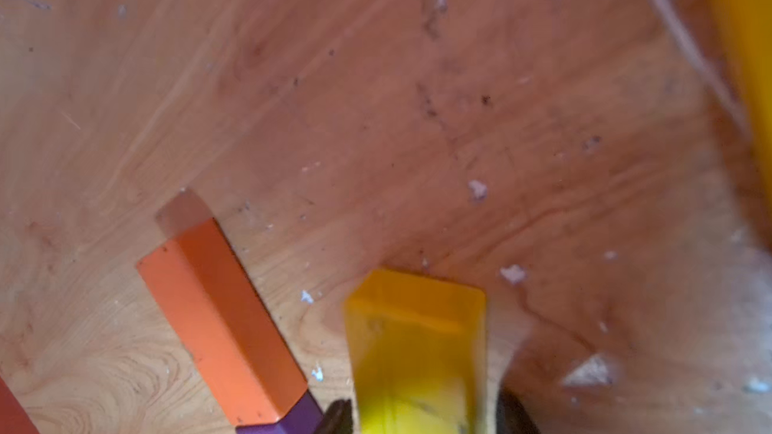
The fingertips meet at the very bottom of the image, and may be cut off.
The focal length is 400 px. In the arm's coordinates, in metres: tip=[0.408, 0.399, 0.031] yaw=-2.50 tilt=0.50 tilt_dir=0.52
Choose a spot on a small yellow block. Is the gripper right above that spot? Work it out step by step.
Small yellow block: at (419, 387)
Where the gripper would land: (430, 420)
Offset right in the image ≈ 0.000 m
Offset up in the image ≈ 0.017 m
Image right, in the arm's axes = (cos(yaw), sin(yaw)) = (cos(-2.50), sin(-2.50)) = (-0.801, -0.598)
Image up, in the arm's axes = (-sin(yaw), cos(yaw)) = (0.598, -0.801)
Move = offset right · image right + offset up · image up = 0.000 · (-0.801, -0.598) + 0.017 · (0.598, -0.801) = (0.010, -0.014) m
Goal = tip + move = (0.408, 0.399) + (0.010, -0.014) = (0.418, 0.385) m
Distance to move = √(0.010² + (-0.014)²) = 0.017 m
Lined up (within 0.02 m)? 0.017 < 0.02, so yes
